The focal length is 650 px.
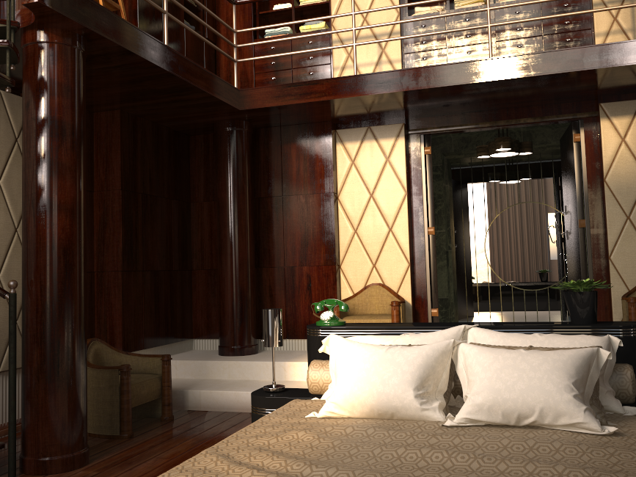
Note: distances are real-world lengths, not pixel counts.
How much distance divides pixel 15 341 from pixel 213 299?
2649mm

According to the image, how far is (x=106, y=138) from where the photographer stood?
16.1 feet

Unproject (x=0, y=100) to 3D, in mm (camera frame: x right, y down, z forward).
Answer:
(-2005, -868, 4090)

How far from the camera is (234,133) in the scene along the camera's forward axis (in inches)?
211

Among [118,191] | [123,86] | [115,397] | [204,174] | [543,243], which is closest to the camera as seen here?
[115,397]

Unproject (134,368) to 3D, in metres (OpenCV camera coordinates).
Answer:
(-1.21, 0.85, 4.32)

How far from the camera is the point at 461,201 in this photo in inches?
280

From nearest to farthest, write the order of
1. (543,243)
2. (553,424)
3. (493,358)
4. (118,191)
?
1. (553,424)
2. (493,358)
3. (118,191)
4. (543,243)

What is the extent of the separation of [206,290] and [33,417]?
105 inches

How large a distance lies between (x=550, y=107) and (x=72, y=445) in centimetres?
417

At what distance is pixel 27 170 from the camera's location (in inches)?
128

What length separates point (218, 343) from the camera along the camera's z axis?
18.9ft

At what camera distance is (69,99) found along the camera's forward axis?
3.30 meters

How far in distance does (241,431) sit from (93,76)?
271 centimetres

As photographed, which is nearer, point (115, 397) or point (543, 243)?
point (115, 397)

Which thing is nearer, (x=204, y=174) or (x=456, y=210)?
(x=204, y=174)

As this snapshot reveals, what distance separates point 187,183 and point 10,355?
9.51 feet

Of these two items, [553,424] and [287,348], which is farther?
[287,348]

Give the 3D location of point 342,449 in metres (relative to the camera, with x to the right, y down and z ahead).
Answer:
(0.07, 0.65, 2.01)

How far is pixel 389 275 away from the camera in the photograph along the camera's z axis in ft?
17.6

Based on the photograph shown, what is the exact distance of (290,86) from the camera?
4914mm

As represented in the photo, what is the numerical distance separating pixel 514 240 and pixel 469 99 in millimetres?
2454

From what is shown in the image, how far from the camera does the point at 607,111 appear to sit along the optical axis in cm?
490
